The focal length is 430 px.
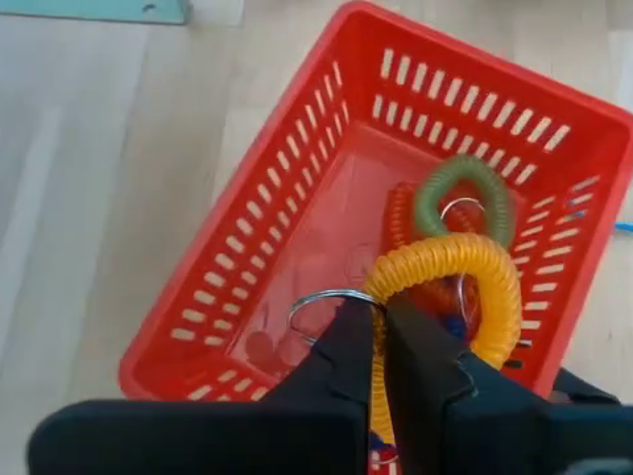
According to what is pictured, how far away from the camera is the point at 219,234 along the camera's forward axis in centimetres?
14.0

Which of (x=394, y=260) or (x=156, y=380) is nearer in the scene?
(x=394, y=260)

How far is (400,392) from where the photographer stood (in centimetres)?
8.1

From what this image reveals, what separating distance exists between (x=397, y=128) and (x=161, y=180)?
0.369 feet

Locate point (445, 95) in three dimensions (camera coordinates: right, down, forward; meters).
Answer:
(0.051, -0.056, 0.165)

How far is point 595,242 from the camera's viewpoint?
127 millimetres

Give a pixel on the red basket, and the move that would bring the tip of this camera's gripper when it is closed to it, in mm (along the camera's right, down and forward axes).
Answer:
(303, 210), offset (-20, -32, 82)

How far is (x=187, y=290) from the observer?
13.7 cm

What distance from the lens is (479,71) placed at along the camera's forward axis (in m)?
0.149

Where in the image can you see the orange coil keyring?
[452,268]

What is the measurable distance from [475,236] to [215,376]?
106 millimetres

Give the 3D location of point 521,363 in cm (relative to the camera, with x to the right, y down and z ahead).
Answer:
(6.4, 3.9, 12.9)

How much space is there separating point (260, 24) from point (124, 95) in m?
0.078

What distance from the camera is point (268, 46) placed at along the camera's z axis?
0.218m

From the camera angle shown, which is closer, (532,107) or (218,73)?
(532,107)

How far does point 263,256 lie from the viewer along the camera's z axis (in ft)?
0.576

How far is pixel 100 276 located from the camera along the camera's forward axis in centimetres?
19.4

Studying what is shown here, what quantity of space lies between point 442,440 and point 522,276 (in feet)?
0.385

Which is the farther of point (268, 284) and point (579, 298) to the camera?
point (268, 284)
